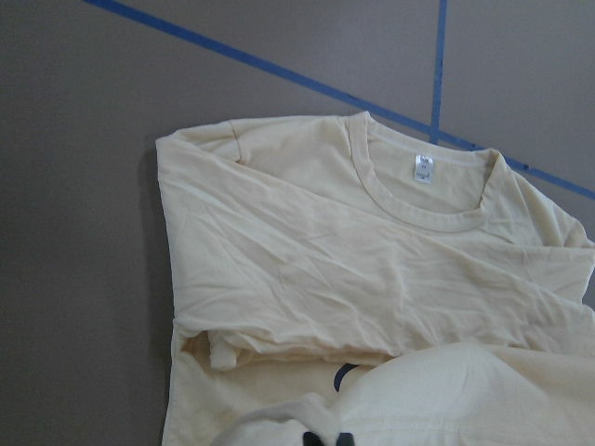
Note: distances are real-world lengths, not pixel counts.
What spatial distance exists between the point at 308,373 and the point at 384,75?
0.996 feet

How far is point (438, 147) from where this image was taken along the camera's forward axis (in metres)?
0.452

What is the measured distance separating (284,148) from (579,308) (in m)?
0.375

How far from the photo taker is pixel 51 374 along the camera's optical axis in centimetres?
28.7

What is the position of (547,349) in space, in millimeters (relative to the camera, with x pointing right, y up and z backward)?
(260, -130, -449)

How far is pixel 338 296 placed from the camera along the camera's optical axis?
1.184 feet

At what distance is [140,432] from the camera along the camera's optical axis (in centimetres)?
29.9

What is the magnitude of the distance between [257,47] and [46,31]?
0.171 meters

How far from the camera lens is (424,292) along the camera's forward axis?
39.9cm

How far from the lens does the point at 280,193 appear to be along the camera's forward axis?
14.48 inches

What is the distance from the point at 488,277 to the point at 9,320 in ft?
1.343

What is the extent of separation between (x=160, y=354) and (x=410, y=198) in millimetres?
264

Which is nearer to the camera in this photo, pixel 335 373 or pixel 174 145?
pixel 174 145

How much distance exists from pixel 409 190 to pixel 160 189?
0.235 meters

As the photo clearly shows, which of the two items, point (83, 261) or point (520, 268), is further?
point (520, 268)

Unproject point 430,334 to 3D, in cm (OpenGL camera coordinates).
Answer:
(12.1, -10.0, -39.4)

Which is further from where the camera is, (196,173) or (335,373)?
(335,373)

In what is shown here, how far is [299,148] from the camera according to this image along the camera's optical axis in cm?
39.0

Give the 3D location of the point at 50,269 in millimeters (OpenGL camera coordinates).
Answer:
(-171, -31, -298)

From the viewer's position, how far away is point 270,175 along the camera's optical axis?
36.8cm

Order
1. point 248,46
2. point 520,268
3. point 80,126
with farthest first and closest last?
point 520,268 → point 248,46 → point 80,126

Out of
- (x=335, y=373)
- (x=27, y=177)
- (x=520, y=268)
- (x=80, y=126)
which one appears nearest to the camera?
(x=27, y=177)

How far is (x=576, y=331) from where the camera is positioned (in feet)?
1.552
